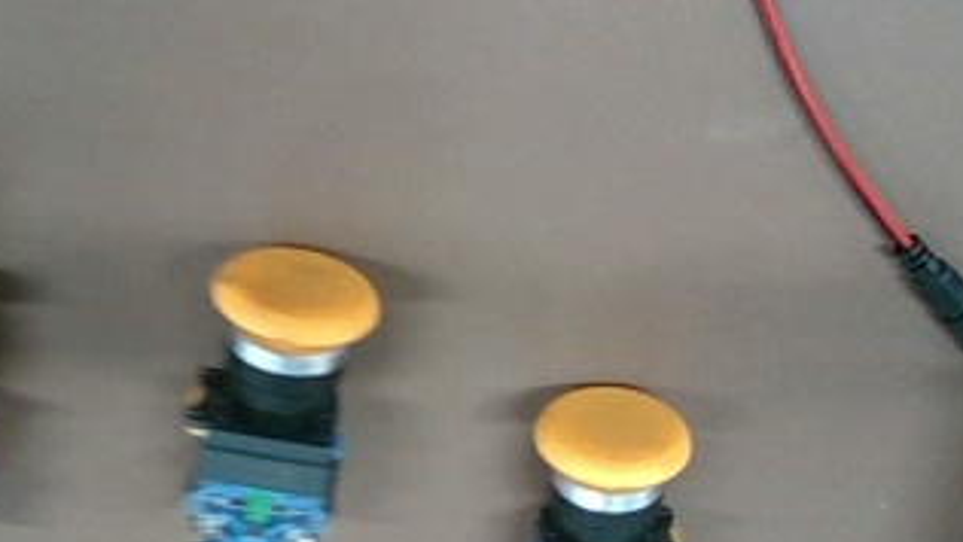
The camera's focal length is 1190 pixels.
Q1. Determine whether the yellow-capped button at pixel x=300, y=302 is narrower than 1.6 centimetres.
Options: No | Yes
A1. No

Q2. How far from the camera would you say the yellow-capped button at pixel x=300, y=302 is?
Options: 140.4 centimetres | 27.5 centimetres | 47.3 centimetres | 81.5 centimetres
A2. 27.5 centimetres

